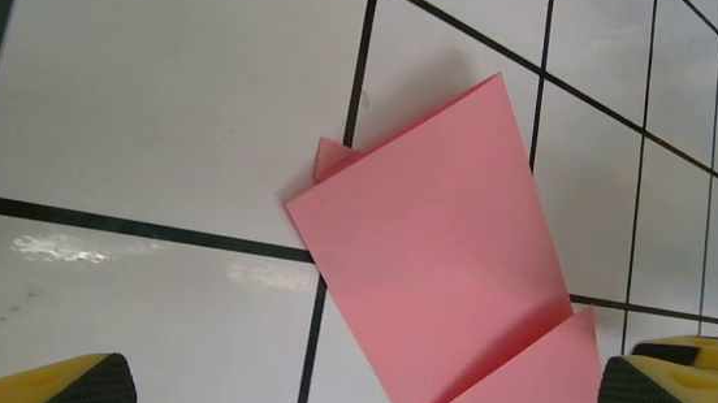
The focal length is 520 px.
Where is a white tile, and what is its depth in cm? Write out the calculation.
Location: (174, 74)
Endpoints: (13, 17), (346, 104)
Apparent size = sqrt((346 - 13)^2 + (104 - 17)^2) = 344 px
Real size: about 9.4 cm
Depth = focal length * real size / apparent size = 520 * 9.4 / 344 = 14.2 cm
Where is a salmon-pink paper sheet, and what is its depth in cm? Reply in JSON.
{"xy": [423, 230], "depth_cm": 18.8}
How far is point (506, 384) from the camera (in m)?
0.21
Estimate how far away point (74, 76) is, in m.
0.13
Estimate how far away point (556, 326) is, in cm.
23.0
